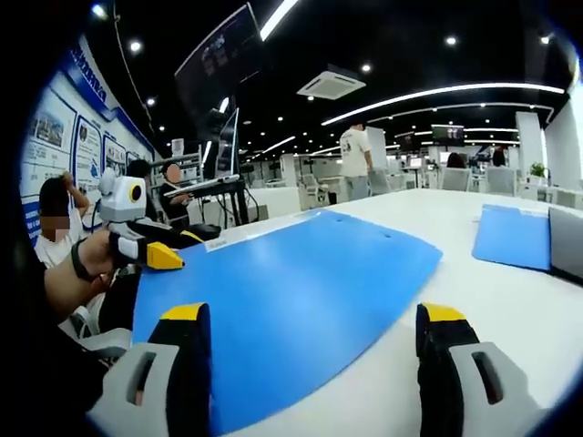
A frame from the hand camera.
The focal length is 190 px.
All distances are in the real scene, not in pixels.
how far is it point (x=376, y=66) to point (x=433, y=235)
approx. 3.65 m

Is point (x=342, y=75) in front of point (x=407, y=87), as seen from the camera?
yes

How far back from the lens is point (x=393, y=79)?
approx. 2.84 m

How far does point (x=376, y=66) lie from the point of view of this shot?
approx. 2.47 m

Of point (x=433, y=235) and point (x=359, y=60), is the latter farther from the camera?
yes

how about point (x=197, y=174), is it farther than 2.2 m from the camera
yes

